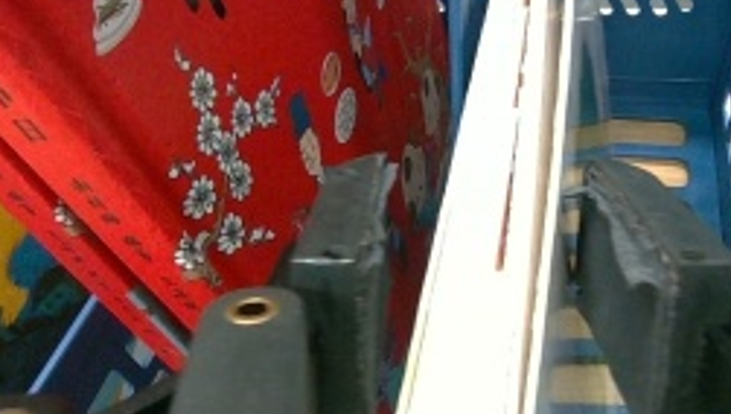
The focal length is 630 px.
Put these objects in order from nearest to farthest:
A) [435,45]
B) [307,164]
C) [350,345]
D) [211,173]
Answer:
[350,345] < [211,173] < [307,164] < [435,45]

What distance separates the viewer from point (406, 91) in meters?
0.20

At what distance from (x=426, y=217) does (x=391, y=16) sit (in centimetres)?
6.9

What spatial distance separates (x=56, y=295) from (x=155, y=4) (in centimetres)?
13.4

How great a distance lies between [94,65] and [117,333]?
0.325 feet

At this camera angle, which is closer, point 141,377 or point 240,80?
point 240,80

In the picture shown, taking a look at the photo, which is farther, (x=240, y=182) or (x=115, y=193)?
(x=240, y=182)

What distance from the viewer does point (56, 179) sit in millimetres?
88

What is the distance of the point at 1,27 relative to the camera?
7.1 centimetres

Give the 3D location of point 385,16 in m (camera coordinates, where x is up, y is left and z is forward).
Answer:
(0.058, -0.007, 0.189)

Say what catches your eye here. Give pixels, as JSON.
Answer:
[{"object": "white-edged book", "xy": [499, 255]}]

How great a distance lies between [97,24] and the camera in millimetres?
84

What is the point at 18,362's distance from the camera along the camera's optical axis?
0.19 m

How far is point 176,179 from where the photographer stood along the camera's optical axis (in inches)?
3.84

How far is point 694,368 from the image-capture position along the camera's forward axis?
69mm

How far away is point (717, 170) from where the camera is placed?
23.9 centimetres

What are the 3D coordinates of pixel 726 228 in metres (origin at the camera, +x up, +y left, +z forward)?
(-0.008, -0.132, 0.220)
